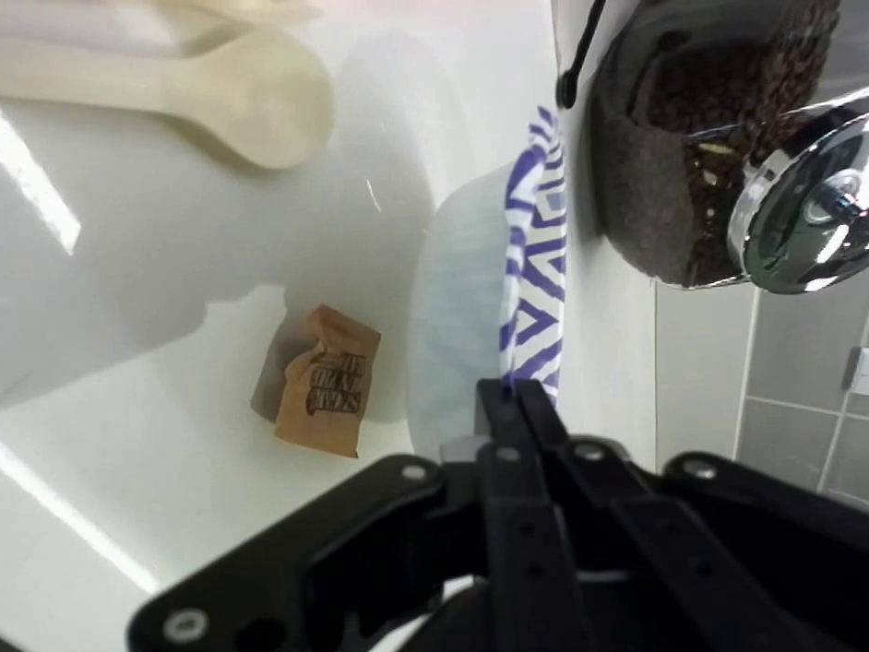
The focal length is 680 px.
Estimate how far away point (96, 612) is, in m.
0.18
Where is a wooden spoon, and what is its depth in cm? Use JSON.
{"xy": [257, 98], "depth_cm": 18.2}
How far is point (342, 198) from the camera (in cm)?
23.5
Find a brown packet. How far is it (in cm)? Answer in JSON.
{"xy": [330, 392], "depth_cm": 22.7}
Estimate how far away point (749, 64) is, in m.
0.43
